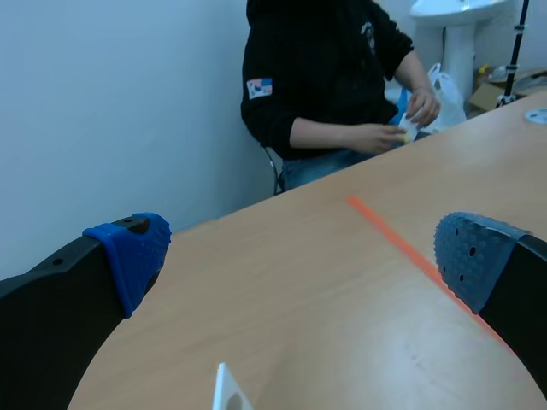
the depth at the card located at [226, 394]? Estimated at 11.1in.
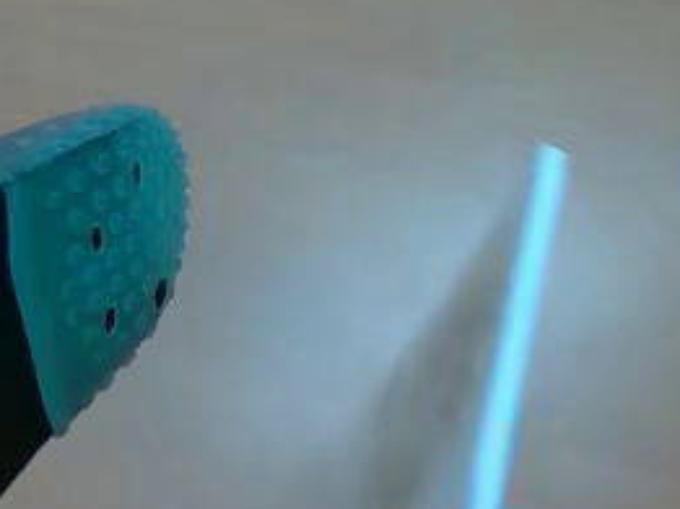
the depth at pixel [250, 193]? Estimated at 15.7in.
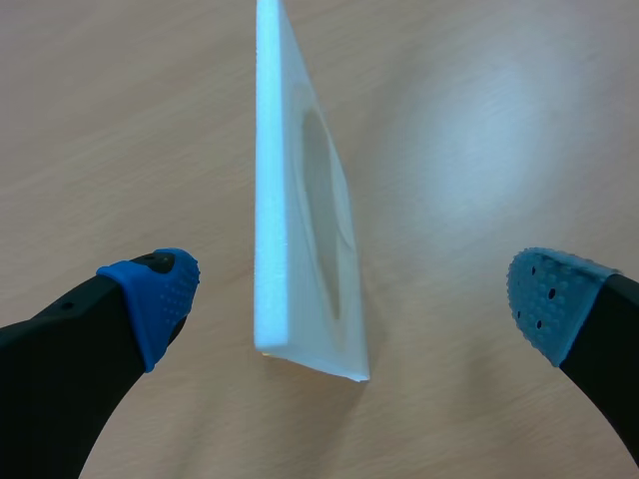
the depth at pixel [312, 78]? Estimated at 8.4in.
